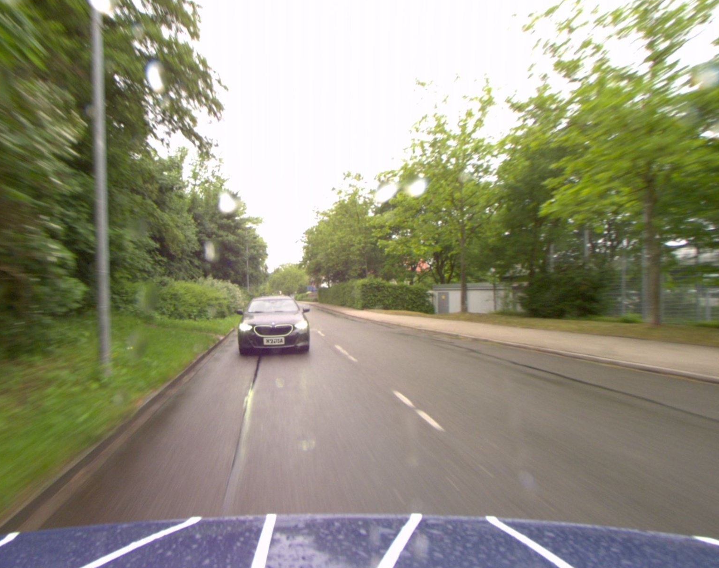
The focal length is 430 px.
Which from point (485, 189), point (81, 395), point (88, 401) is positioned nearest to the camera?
point (88, 401)

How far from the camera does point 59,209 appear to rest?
779 cm

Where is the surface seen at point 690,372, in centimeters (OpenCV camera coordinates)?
(607, 170, 956)

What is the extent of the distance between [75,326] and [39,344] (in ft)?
12.6

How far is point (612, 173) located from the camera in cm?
1117

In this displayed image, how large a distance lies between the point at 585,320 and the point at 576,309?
55 centimetres

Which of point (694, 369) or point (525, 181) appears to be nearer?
point (694, 369)

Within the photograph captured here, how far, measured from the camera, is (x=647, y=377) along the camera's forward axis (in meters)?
9.44

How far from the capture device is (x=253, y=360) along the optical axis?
34.8ft

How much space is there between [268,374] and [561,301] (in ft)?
50.4

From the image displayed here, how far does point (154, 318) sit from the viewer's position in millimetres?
15634

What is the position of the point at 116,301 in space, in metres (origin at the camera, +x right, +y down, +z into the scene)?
(-9.93, 0.70, 15.90)

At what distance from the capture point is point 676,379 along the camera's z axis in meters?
9.05

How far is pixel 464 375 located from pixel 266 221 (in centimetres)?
6730

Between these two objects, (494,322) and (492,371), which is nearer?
(492,371)

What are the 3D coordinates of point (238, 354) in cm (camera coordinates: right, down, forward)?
(-348, 198, 1161)

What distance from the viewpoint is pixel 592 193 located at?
10.6 meters

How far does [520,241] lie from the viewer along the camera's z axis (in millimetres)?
20123

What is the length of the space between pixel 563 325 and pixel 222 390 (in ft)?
47.8

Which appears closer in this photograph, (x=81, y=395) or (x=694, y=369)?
(x=81, y=395)

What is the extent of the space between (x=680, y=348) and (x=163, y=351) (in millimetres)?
12365

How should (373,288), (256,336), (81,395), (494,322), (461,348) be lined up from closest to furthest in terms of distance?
1. (81,395)
2. (256,336)
3. (461,348)
4. (494,322)
5. (373,288)

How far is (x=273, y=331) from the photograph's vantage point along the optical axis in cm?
1047
